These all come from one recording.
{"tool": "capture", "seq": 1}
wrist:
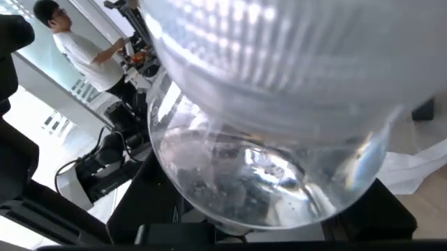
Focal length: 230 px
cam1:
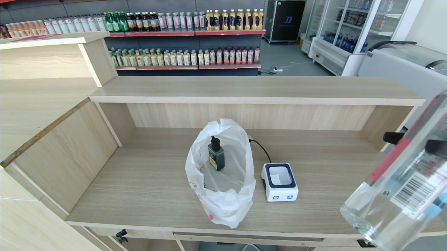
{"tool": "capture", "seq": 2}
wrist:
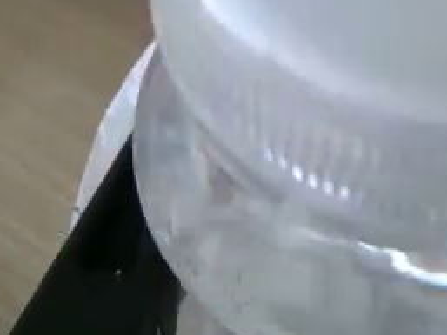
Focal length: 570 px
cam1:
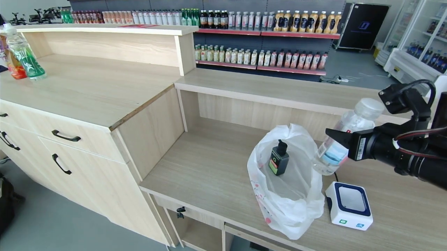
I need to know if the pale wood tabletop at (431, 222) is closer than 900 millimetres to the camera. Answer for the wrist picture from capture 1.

Yep.

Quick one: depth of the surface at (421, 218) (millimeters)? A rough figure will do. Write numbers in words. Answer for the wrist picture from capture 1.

Three hundred seventy-eight millimetres.

